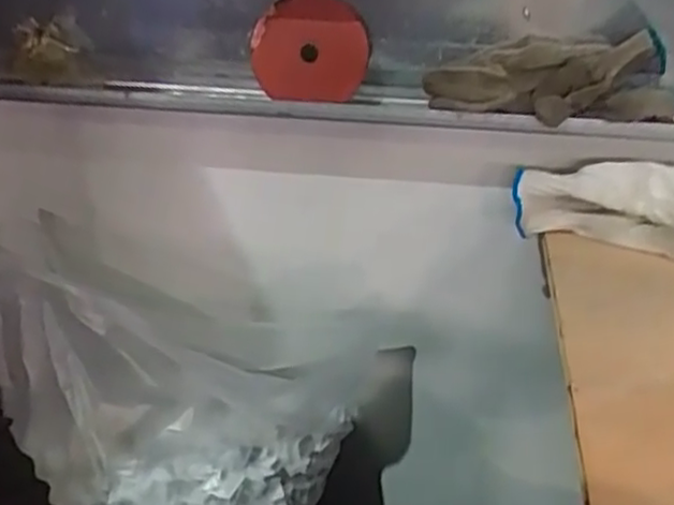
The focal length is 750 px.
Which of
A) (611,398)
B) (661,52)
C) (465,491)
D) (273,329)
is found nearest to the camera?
(611,398)

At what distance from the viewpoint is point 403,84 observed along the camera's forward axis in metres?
0.728

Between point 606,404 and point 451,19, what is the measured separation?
16.33 inches

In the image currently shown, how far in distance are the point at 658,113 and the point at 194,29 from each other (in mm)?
423

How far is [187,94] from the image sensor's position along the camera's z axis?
69.8 centimetres

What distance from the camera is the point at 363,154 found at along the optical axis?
73.2 cm

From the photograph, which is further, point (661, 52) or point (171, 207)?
point (171, 207)

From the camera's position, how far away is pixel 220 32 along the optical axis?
67.8 cm

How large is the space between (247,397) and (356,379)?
18.0cm

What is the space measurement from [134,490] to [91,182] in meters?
0.316

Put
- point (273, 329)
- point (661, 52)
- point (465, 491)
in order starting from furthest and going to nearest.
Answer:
point (465, 491) > point (273, 329) > point (661, 52)

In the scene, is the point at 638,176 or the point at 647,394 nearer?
the point at 647,394

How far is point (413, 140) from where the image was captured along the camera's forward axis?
0.705m

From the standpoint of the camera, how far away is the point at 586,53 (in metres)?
0.662

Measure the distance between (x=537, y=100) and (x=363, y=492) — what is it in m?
0.592

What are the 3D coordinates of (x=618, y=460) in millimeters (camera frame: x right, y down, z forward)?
(174, 128, 461)

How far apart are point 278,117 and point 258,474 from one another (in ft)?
1.216

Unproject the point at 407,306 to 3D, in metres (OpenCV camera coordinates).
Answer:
(0.079, 0.060, 0.840)

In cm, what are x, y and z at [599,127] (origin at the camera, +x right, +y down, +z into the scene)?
(23.5, -11.3, 67.3)

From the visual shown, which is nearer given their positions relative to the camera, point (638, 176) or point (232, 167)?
point (638, 176)

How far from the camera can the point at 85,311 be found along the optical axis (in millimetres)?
712

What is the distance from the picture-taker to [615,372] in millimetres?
533

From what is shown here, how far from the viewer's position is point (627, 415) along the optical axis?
1.627 ft
